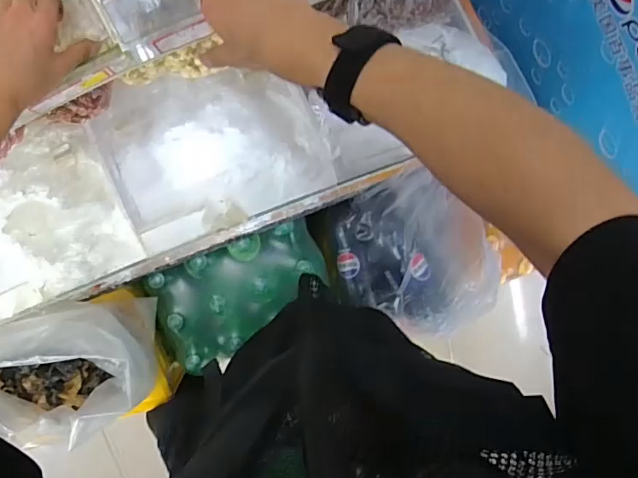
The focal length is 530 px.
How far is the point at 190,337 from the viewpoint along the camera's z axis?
87.7cm

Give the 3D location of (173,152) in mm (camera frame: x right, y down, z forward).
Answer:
(-207, -129, 740)

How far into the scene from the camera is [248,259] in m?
0.884

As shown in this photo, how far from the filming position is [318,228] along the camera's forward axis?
0.990m

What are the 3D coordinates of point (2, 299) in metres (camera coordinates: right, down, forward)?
(-0.475, 0.085, 0.687)

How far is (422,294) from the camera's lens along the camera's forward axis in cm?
86.3

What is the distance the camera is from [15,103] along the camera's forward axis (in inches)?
13.82

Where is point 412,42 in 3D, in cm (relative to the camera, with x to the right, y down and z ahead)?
(14.4, -27.0, 68.9)

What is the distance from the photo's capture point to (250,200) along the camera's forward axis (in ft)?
2.579

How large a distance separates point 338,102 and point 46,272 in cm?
56.0

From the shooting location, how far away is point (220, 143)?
73.7 centimetres

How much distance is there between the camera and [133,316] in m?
0.830

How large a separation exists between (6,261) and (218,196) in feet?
1.122

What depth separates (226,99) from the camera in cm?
72.4
